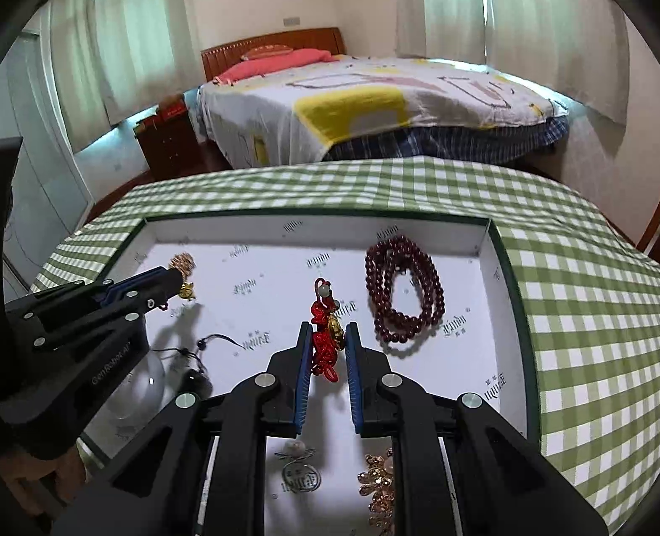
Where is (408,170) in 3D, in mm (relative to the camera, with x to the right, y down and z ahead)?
(101, -126, 307)

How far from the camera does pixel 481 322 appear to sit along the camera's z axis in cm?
14.4

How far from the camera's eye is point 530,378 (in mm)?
87

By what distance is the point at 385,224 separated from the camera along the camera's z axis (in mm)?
181

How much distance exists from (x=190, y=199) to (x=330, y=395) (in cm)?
30.4

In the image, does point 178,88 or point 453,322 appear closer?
point 453,322

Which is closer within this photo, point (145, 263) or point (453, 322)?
point (453, 322)

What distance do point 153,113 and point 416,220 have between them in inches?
93.64

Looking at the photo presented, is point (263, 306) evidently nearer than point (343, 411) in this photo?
No

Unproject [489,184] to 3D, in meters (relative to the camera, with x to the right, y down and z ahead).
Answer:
(0.207, -0.108, 0.279)

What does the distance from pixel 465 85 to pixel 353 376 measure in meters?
0.930

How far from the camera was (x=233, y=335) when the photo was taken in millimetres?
161

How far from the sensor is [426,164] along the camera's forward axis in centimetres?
30.8

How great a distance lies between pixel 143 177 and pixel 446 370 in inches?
102.46

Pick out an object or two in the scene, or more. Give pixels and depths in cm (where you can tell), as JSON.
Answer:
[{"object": "checked cloth", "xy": [560, 269]}, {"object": "white tray", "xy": [483, 244], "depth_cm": 16.9}, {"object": "cord", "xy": [199, 374]}, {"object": "dark red bead strand", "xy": [403, 290]}]

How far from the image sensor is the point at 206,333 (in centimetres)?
16.3

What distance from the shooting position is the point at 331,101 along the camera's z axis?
1.183ft

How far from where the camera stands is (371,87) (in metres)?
0.395
